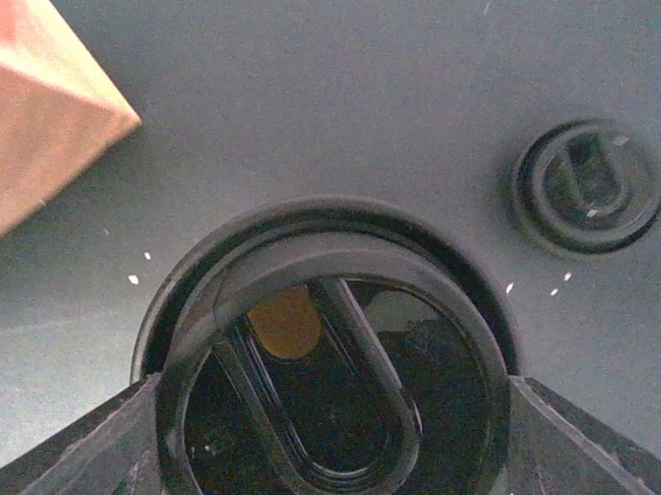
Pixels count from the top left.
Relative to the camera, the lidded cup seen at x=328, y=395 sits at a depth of 97 mm.
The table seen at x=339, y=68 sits 313 mm from the camera.
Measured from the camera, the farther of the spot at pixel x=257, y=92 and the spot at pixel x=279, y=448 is the spot at pixel x=257, y=92.
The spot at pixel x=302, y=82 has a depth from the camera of 310 mm.
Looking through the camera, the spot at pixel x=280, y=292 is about 87 mm away.
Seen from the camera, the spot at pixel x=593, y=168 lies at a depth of 272 mm.
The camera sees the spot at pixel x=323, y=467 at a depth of 97 mm.
